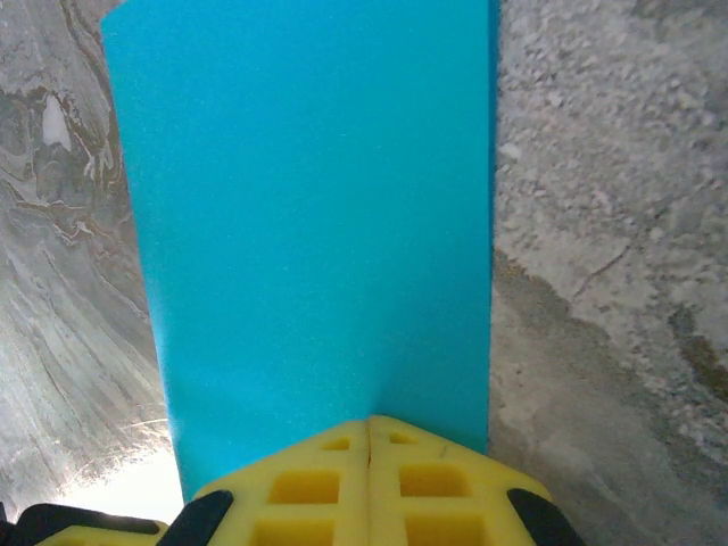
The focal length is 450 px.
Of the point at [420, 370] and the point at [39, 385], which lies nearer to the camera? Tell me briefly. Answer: The point at [420, 370], it seems.
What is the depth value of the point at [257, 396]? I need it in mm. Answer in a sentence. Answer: The point at [257, 396] sits about 114 millimeters away.
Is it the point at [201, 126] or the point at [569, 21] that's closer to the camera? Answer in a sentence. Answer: The point at [569, 21] is the nearer one.
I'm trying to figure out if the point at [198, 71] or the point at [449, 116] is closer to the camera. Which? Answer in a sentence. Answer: The point at [449, 116] is closest.
